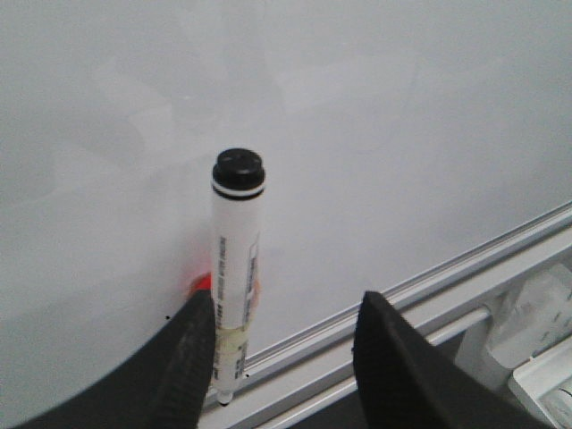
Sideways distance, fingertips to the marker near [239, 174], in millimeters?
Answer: 12 millimeters to the left
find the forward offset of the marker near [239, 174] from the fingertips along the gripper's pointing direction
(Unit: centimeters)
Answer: 1.7 centimeters
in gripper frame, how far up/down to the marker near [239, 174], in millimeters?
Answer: 35 millimeters up
